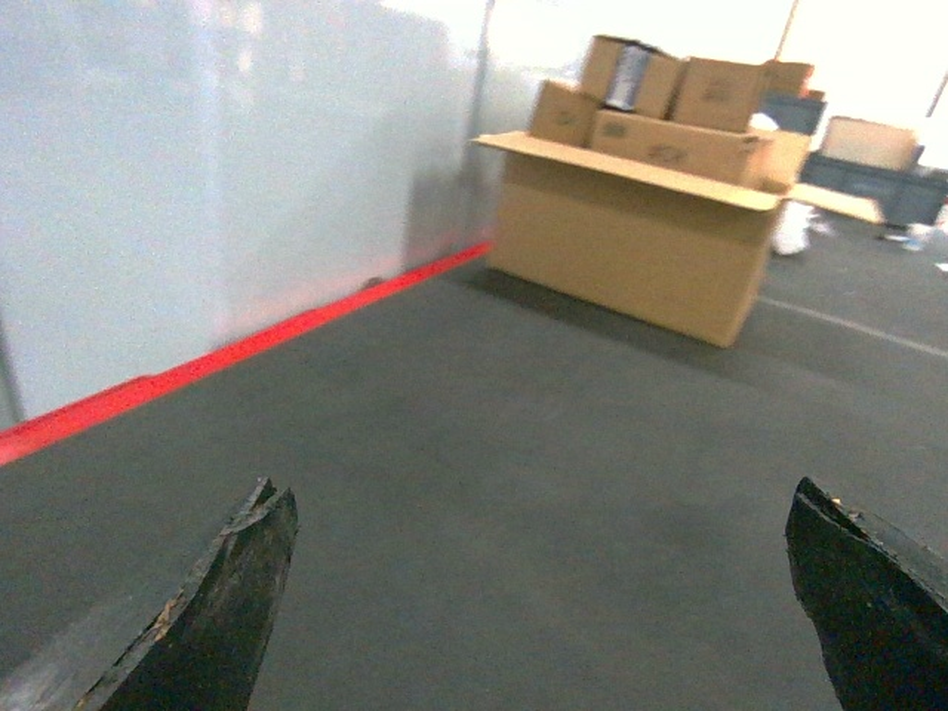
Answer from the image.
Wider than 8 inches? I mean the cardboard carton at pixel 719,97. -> no
